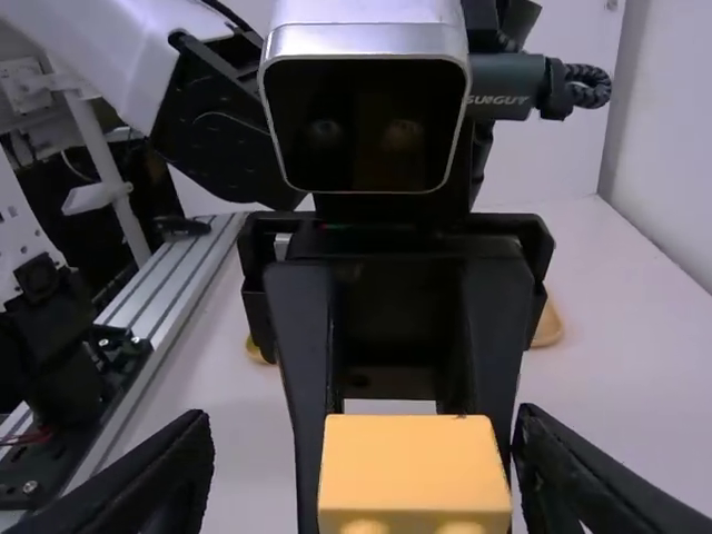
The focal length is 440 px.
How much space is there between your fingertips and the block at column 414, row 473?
2.2 centimeters from the fingertips.

